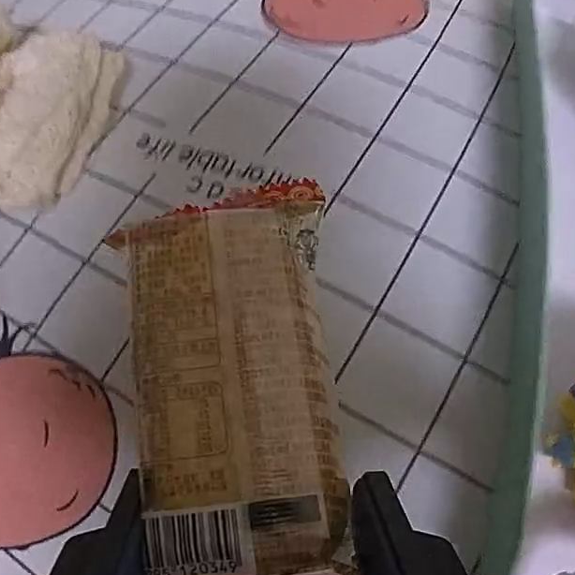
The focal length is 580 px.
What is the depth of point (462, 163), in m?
0.18
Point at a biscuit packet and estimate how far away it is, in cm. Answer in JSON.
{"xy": [238, 433], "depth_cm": 10.5}
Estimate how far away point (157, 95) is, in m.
0.20
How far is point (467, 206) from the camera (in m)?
0.17
